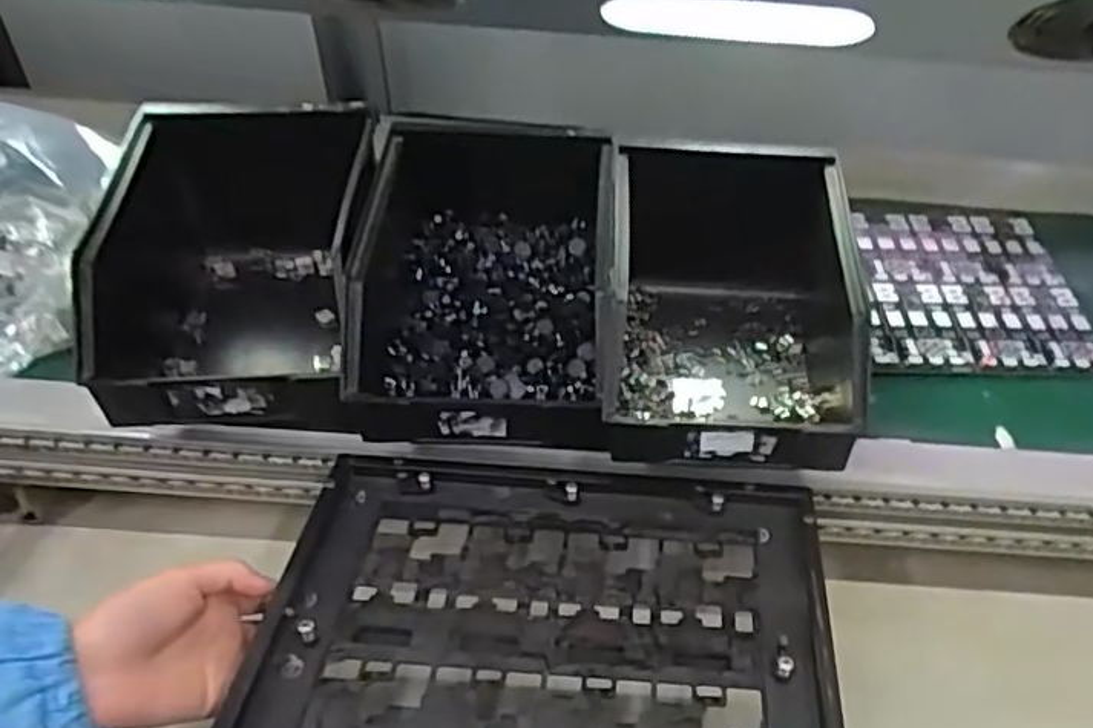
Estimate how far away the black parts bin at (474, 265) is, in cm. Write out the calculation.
Edge pixels: (474, 123), (474, 441)
Physical size ≈ 21.7 cm
Size in the image = 441 − 123 = 318 px
Focal length ≈ 860 px
Distance = focal length × physical size ÷ size in the image = 860 × 21.7 ÷ 318 = 58.7 cm
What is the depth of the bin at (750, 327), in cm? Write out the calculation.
Edge pixels: (734, 147), (734, 465)
Physical size ≈ 21.5 cm
Size in the image = 465 − 147 = 318 px
Distance = focal length × physical size ÷ size in the image = 860 × 21.5 ÷ 318 = 58.1 cm
